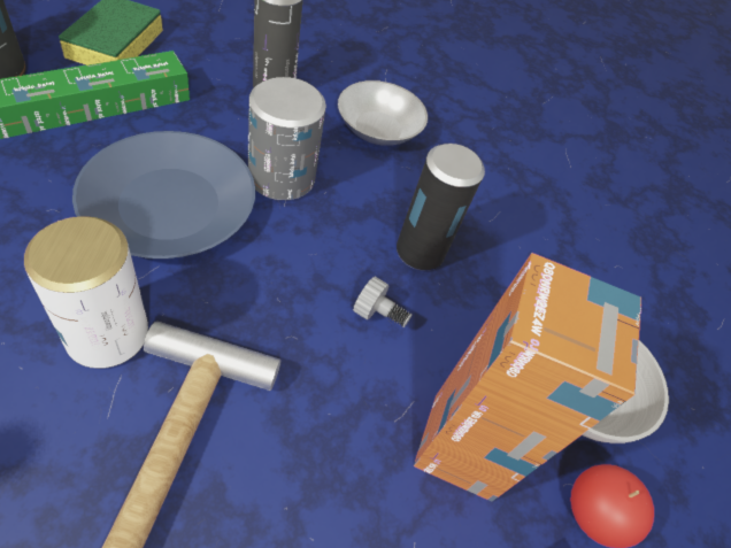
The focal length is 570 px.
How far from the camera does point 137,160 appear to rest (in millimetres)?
593

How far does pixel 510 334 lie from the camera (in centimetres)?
30.3

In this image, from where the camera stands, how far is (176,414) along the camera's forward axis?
1.429 feet

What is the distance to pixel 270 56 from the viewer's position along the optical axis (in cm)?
64.9

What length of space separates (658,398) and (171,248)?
46.3 centimetres

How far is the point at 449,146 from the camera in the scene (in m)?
0.505

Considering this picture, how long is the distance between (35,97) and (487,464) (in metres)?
0.564

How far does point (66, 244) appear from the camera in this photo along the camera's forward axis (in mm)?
391

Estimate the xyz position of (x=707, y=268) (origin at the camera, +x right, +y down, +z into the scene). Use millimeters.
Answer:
(402, -7, 665)

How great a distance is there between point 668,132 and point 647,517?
59.4 cm

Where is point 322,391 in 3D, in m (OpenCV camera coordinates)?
(-0.037, 0.101, 0.494)

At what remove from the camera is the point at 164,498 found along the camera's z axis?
412mm

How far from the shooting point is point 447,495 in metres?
0.461

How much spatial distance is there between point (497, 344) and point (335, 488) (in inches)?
7.91

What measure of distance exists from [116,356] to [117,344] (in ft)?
0.060

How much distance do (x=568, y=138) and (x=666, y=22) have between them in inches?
18.46

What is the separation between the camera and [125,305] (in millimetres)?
423

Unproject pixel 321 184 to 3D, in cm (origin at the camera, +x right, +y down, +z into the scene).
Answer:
(-5.0, -10.2, 63.5)
